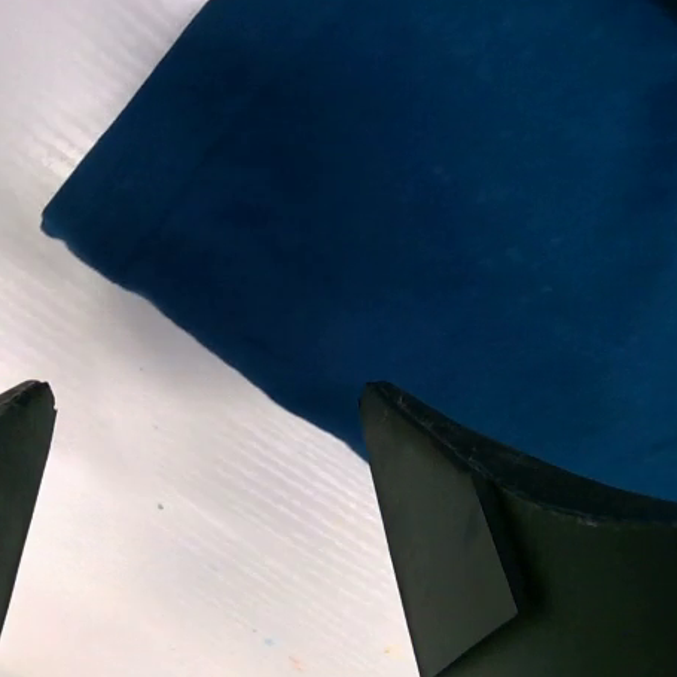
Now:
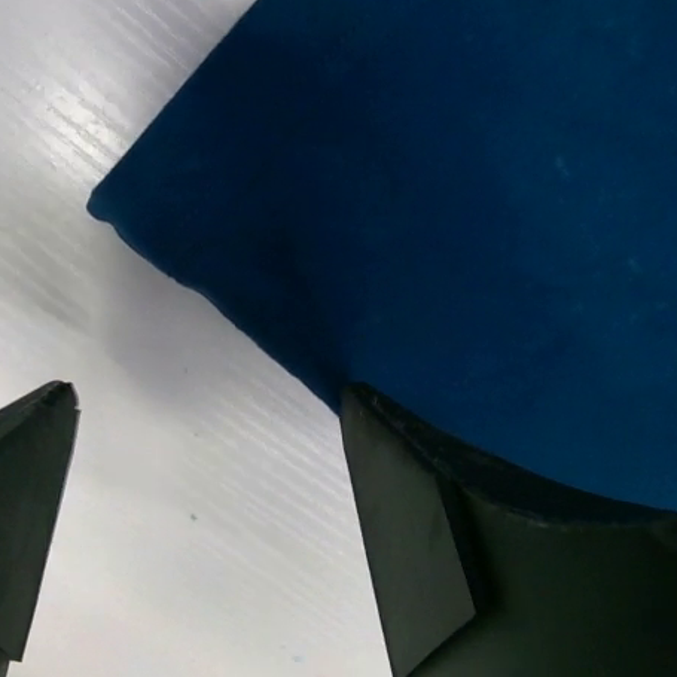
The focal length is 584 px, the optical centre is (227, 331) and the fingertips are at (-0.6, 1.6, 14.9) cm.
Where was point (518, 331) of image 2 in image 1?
[426, 316]
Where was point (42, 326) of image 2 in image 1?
[14, 335]
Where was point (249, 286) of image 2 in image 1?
[187, 291]
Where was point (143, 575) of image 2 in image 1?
[117, 564]
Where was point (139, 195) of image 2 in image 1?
[82, 213]
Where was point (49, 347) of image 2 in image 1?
[21, 353]
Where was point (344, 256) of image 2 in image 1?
[265, 261]
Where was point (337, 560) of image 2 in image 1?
[298, 544]
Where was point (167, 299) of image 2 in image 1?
[120, 306]
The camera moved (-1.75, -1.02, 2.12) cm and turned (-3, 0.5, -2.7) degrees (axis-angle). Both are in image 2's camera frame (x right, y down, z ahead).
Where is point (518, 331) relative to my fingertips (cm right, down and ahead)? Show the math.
Same point in image 1: (426, 316)
Lens distortion: small
Corrected for the turn = (426, 316) rotated by (3, -0.5, 2.7) degrees = (422, 295)
Shift in x = 422 − 518 = -96 px
Pixels from centre = 422 − 227 = 195 px
Depth = (focal length × move right − pixels from centre × move ahead) ÷ shift = (584 × (-1.75) − 195 × 2.12) ÷ (-96) = (-1022 − 413.4) ÷ (-96) = -1435.4 ÷ (-96) = 15.0 cm
Right of the camera = (x − centre x) × depth ÷ focal length = (518 − 227) × 15.0 ÷ 584 = 7.5 cm
Down from the camera = (y − centre y) × depth ÷ focal length = (331 − 331) × 15.0 ÷ 584 = 0.0 cm
From the fingertips = (right, down, depth) − fingertips = (7.5, 0.0, 15.0) − (-0.6, 1.6, 14.9) = (8.1, -1.6, 0.1) cm
Would closing now pinch that exact spot? no
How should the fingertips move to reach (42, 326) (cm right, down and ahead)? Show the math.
Same point in image 1: (14, 335)
Lens distortion: small
Corrected for the turn = (14, 335) rotated by (3, -0.5, 2.7) degrees = (9, 294)
Shift in x = 9 − 42 = -33 px
Pixels from centre = 9 − 227 = -218 px
Depth = (focal length × move right − pixels from centre × move ahead) ÷ shift = (584 × (-1.75) − (-218) × 2.12) ÷ (-33) = (-1022 − (-462.16)) ÷ (-33) = -559.84 ÷ (-33) = 17.0 cm
Right of the camera = (x − centre x) × depth ÷ focal length = (42 − 227) × 17.0 ÷ 584 = -5.4 cm
Down from the camera = (y − centre y) × depth ÷ focal length = (326 − 331) × 17.0 ÷ 584 = -0.1 cm
From the fingertips = (right, down, depth) − fingertips = (-5.4, -0.1, 17.0) − (-0.6, 1.6, 14.9) = (-4.8, -1.7, 2.1) cm
Would closing now pinch that exact spot? no
